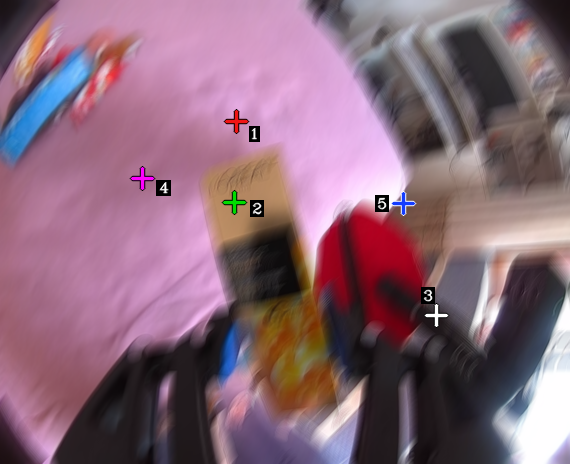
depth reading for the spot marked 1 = 29.2 cm.
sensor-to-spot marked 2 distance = 8.3 cm.
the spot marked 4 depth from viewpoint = 22.8 cm.
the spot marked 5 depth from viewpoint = 107.5 cm.
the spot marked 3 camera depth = 11.4 cm.
